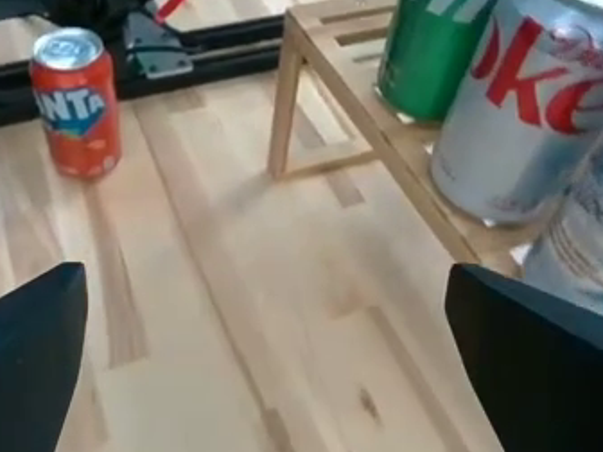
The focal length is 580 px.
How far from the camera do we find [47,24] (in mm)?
638

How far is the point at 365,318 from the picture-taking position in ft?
1.497

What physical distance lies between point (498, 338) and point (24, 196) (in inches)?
18.60

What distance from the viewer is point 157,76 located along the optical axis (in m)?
0.571

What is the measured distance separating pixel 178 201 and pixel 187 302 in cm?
10.2

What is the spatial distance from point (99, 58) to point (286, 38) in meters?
0.145

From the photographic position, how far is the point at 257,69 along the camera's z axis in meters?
0.622

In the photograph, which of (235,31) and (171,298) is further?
(235,31)

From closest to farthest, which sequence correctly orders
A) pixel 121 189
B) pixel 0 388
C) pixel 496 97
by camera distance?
pixel 0 388 → pixel 496 97 → pixel 121 189

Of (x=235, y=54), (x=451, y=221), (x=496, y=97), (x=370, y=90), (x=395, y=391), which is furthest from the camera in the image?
(x=235, y=54)

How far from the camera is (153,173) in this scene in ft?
1.697

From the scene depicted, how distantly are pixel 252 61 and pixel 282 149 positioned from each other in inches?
6.17

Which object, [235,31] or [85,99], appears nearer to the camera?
[85,99]

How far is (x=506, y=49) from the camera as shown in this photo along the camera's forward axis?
0.794 feet

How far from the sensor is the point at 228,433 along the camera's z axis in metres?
0.388

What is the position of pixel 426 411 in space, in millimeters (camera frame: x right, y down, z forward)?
(83, 126, 419)

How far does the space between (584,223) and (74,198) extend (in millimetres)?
395

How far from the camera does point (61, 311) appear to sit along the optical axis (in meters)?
0.087

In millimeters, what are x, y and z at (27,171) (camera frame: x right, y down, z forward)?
(-247, -49, 498)

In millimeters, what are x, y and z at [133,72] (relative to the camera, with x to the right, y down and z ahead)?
(-170, -155, 566)

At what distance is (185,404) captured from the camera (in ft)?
1.295

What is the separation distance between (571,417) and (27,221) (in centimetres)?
46.7

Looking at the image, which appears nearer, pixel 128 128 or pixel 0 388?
pixel 0 388
